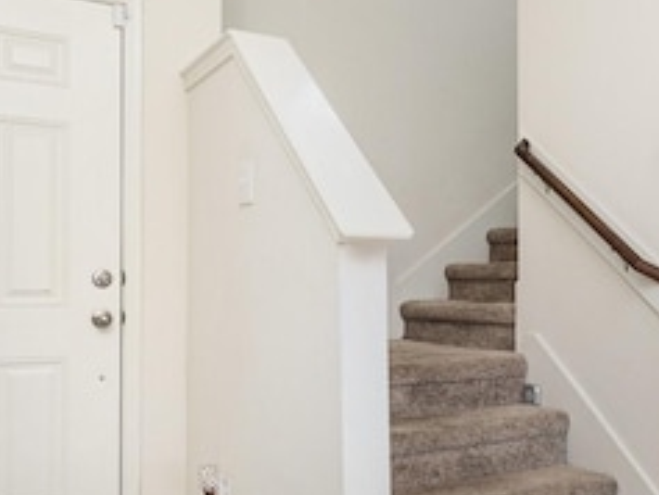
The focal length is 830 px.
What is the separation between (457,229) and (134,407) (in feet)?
5.91

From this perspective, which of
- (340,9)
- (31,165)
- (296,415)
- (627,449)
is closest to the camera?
(296,415)

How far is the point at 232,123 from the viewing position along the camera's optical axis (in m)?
2.72

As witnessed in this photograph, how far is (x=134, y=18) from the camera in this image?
321 centimetres

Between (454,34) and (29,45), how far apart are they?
2.02m

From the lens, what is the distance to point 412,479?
2529 mm

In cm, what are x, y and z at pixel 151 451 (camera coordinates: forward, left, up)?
(312, 60, -73)

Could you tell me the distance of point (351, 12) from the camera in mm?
4054

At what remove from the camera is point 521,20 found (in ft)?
10.4

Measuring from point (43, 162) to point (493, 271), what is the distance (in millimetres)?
1770

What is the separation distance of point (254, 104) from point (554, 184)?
3.45 feet

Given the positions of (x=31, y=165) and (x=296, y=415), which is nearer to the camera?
(x=296, y=415)

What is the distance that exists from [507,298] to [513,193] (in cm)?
91

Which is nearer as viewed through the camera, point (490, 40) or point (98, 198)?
point (98, 198)

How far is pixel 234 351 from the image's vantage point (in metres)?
2.64

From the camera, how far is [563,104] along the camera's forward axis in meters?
2.92

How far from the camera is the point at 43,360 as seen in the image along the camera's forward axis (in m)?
3.03

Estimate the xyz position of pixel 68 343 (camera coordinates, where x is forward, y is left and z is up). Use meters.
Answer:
(3.06, 0.84, -0.34)

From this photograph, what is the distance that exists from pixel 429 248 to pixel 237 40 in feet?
5.73

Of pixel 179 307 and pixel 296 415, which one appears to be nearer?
pixel 296 415

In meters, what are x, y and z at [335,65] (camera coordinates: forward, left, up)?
(4.01, -0.06, 0.83)

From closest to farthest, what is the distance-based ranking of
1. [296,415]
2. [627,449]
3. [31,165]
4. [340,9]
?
1. [296,415]
2. [627,449]
3. [31,165]
4. [340,9]

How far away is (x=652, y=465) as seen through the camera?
2428mm
